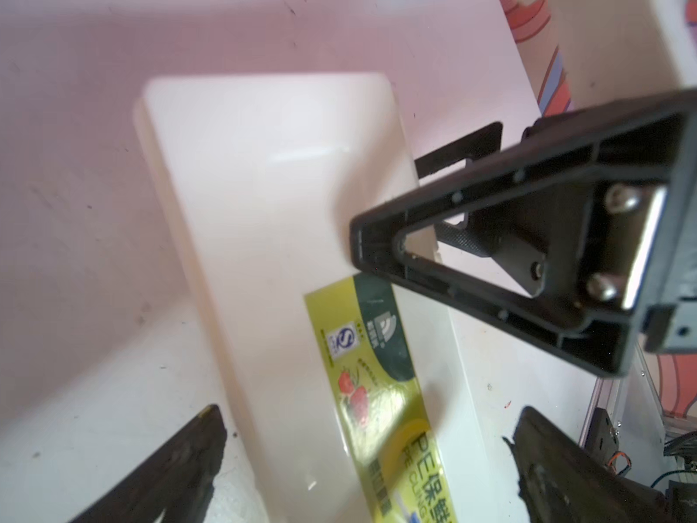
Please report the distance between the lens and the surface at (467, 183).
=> 0.081 m
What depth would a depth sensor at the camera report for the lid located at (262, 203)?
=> 0.082 m
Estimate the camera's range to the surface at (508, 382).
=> 0.281 m
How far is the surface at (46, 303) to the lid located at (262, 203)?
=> 0.108 m
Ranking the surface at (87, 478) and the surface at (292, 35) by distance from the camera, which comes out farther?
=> the surface at (292, 35)
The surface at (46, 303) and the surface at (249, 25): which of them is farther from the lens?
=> the surface at (249, 25)
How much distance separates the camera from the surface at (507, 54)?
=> 0.350 m
